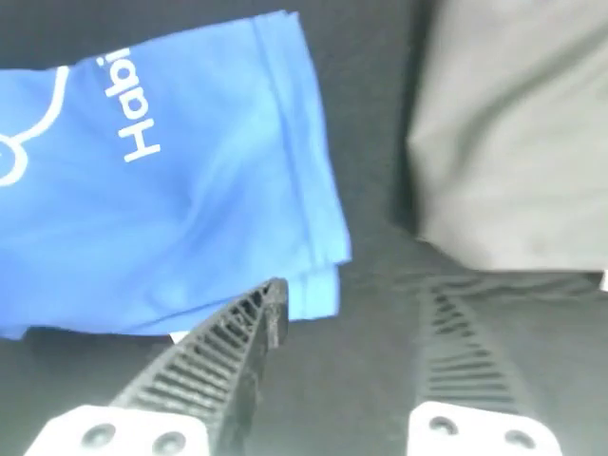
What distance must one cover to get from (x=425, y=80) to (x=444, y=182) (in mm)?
60

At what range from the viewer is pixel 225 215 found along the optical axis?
0.797 ft

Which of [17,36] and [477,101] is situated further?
[17,36]

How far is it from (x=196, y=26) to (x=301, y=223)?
0.461ft

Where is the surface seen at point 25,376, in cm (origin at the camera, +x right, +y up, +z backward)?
(-15.9, -8.9, -25.0)

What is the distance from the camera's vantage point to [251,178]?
9.60 inches

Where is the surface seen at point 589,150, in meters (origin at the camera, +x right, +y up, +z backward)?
(0.141, 0.035, -0.210)

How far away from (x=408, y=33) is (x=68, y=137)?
20.4cm

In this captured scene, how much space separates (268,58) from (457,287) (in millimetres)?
166

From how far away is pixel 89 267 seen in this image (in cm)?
23.9

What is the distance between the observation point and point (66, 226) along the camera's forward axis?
0.785 ft

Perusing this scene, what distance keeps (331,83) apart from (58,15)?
0.602 feet

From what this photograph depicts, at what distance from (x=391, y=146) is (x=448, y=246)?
0.067m

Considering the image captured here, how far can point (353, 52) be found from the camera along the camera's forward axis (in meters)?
0.255

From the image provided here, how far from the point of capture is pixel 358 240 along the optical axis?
242 mm

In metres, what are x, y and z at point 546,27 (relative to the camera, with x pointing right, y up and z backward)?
(0.126, 0.099, -0.220)

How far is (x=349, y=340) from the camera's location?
0.235 m

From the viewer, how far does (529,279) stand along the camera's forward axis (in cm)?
23.0

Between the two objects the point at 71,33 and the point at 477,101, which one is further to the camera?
the point at 71,33

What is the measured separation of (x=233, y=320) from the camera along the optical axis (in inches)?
4.24
